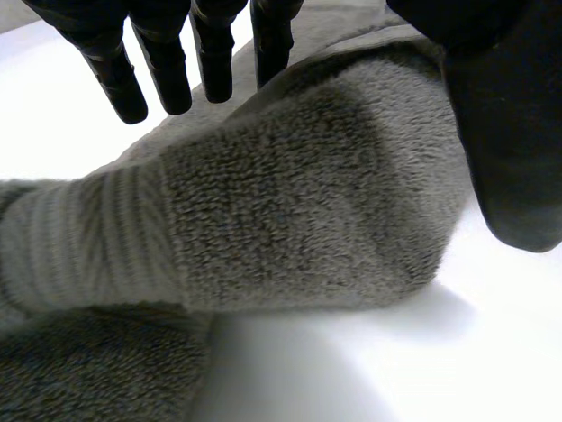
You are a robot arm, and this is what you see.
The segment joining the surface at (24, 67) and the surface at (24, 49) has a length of 7.9 cm.
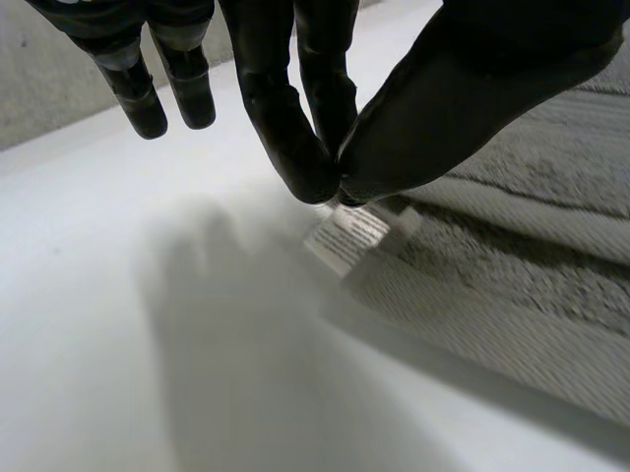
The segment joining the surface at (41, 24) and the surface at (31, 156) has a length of 17.4 cm.
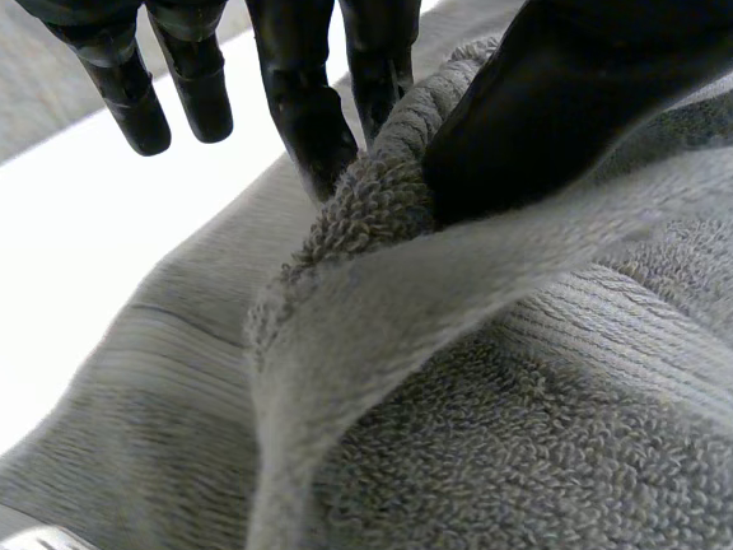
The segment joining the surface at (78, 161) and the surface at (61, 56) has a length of 18.2 cm.
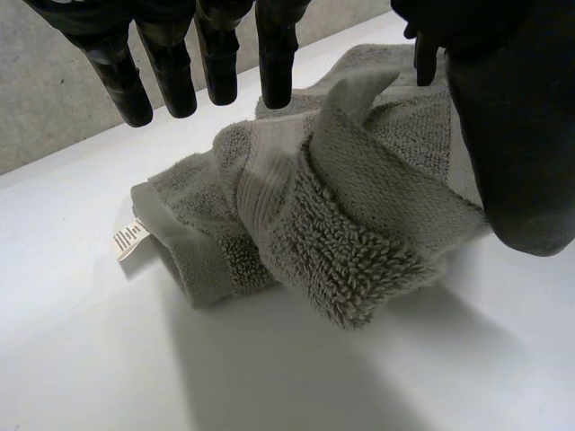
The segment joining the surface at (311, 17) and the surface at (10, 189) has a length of 64.1 cm.
